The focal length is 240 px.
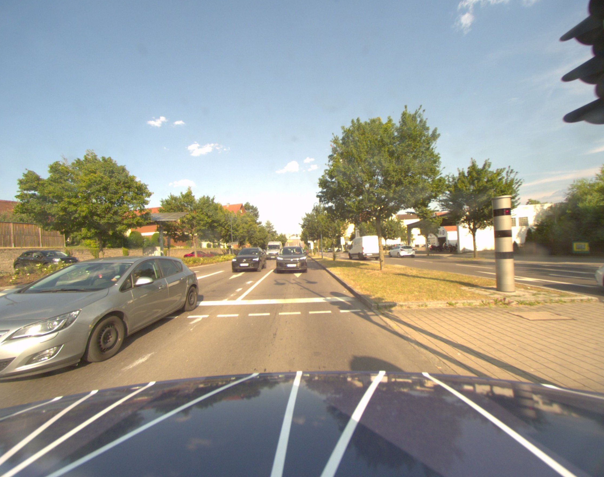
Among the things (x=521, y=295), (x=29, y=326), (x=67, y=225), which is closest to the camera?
(x=29, y=326)

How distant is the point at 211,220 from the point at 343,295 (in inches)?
823

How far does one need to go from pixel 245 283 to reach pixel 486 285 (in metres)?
9.44

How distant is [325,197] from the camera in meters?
13.0

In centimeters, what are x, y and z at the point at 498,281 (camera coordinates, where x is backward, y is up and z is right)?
(-687, -122, 550)

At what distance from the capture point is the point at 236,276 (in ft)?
48.5

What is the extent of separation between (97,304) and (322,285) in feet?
25.5

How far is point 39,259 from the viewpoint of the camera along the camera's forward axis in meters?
16.4

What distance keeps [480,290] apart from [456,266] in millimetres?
9956

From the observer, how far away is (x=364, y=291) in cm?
792

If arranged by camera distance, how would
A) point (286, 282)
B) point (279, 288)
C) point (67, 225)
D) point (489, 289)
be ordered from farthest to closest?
point (67, 225) → point (286, 282) → point (279, 288) → point (489, 289)

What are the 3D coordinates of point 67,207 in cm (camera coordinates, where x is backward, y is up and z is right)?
(-1428, 178, -1371)

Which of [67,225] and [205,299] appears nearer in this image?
[205,299]

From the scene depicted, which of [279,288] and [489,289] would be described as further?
[279,288]

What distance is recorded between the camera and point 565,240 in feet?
59.5

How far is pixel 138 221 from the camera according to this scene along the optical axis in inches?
663

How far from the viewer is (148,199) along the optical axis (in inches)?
713

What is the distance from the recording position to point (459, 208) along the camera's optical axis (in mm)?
21962

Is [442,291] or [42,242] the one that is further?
[42,242]

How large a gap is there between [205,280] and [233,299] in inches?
231

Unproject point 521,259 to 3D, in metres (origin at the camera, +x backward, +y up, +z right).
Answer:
(-19.34, -1.66, 17.19)

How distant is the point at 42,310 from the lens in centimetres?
326

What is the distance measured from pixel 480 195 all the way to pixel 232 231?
30.8 metres
